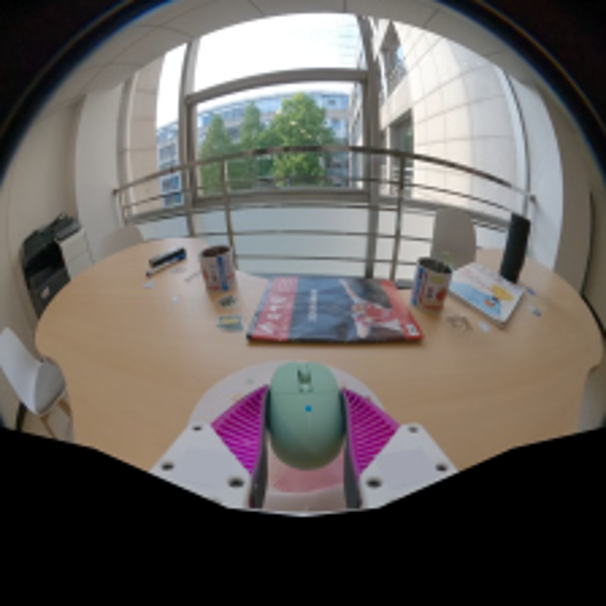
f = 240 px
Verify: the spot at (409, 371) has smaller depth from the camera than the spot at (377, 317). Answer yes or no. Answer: Yes.
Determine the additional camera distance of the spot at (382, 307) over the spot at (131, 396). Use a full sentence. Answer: The spot at (382, 307) is more remote from the camera than the spot at (131, 396) by 0.164 m.
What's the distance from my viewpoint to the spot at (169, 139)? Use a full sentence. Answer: The picture puts the spot at (169, 139) at a depth of 1.500 m.
